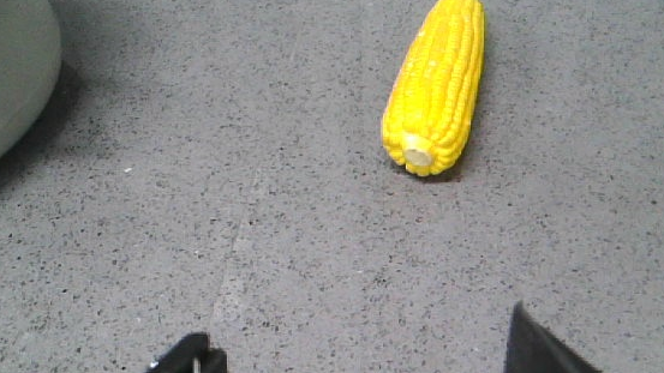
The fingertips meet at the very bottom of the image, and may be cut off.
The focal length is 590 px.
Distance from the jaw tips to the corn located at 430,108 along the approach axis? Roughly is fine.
9 inches.
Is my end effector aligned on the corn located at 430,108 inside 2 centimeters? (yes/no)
No.
